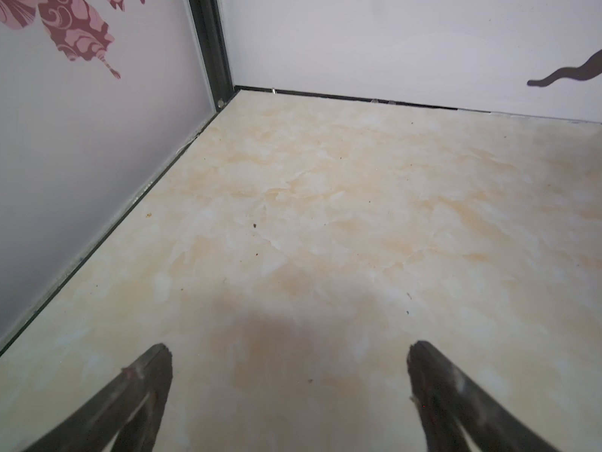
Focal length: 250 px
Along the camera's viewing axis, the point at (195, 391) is 0.155m out.
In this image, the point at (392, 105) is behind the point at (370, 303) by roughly 0.175m.
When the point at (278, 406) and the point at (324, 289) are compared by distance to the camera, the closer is the point at (278, 406).
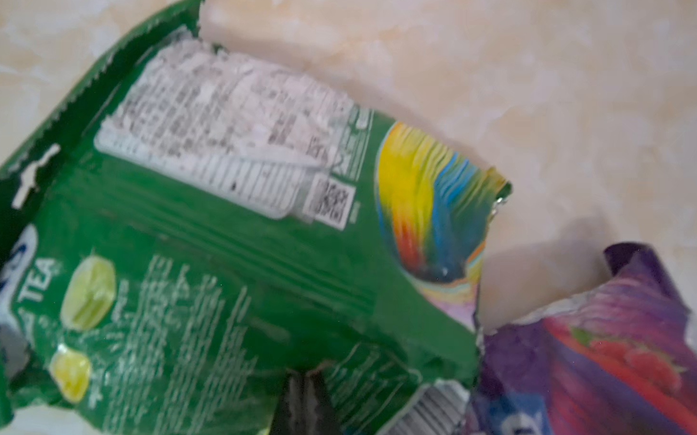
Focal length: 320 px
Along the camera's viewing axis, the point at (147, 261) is 0.072m out.
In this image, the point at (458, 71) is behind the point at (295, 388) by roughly 0.061m.
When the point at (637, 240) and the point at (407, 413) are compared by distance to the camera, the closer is the point at (407, 413).
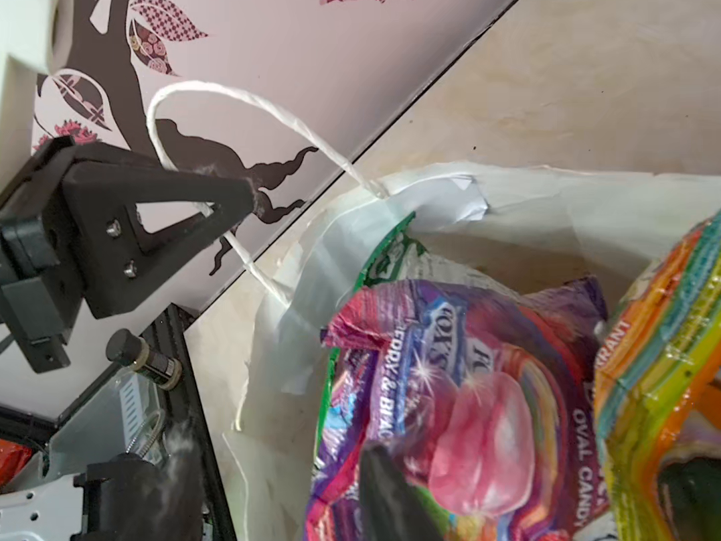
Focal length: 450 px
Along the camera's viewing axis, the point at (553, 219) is 0.228m out.
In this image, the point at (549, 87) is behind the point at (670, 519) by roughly 0.378m.
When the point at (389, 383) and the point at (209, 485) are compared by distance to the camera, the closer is the point at (389, 383).
